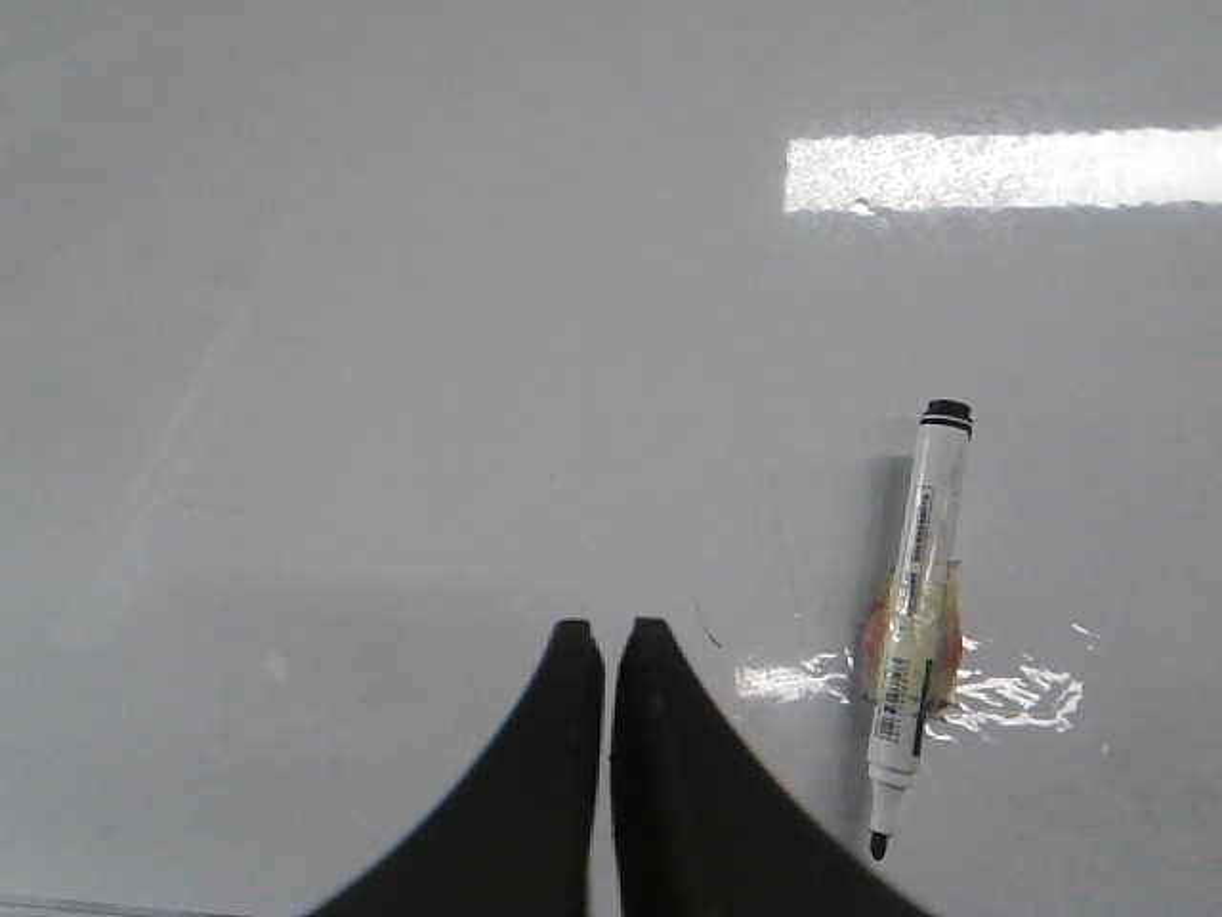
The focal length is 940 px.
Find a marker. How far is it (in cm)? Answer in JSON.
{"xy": [923, 581], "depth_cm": 28.8}
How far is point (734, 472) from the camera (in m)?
0.322
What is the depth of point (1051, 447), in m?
0.320
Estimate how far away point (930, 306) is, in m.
0.335
